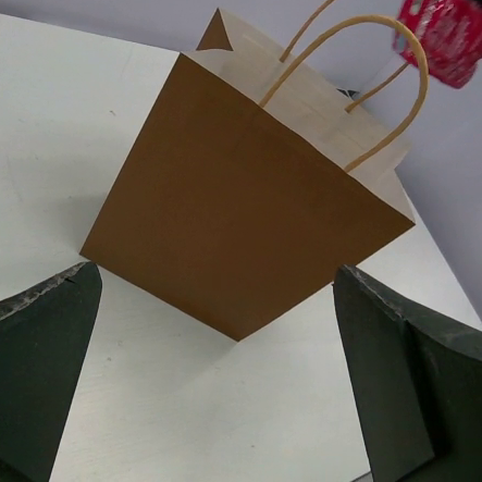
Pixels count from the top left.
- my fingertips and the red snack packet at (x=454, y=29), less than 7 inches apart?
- no
